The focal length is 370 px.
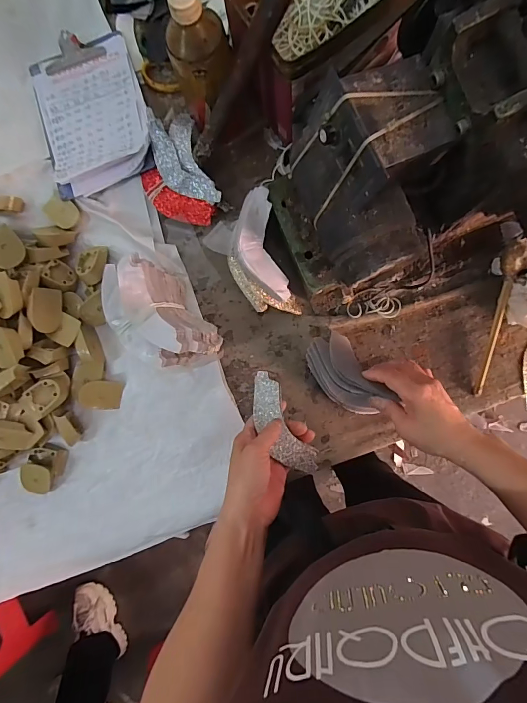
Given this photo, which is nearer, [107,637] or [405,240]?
[405,240]

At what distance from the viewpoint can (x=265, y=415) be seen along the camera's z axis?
1.393 ft

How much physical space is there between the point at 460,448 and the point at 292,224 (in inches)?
12.13

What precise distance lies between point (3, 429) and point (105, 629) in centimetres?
103.9

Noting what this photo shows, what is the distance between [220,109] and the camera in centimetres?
42.9

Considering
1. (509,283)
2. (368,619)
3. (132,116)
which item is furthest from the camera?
(132,116)

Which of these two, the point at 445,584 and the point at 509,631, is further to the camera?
the point at 445,584

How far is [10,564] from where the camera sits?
554 mm

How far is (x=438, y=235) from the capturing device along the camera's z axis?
431 mm

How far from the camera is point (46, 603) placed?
1169 mm

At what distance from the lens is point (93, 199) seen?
1.771 feet

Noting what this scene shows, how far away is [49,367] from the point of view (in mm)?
511

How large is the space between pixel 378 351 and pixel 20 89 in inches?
25.90

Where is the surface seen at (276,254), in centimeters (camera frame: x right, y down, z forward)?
(1.9, -13.8, 52.9)

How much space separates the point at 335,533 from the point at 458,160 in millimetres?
378

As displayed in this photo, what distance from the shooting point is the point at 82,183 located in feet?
1.70

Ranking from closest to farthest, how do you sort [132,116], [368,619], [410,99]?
1. [368,619]
2. [410,99]
3. [132,116]

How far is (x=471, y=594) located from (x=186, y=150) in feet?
1.80

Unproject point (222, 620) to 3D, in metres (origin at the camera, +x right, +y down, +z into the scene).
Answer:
(-0.035, 0.224, 0.310)

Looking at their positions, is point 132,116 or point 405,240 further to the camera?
point 132,116

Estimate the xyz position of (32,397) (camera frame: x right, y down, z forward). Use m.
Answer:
(-0.305, 0.061, 0.491)

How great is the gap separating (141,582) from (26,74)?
4.612 ft

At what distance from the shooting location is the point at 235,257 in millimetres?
473
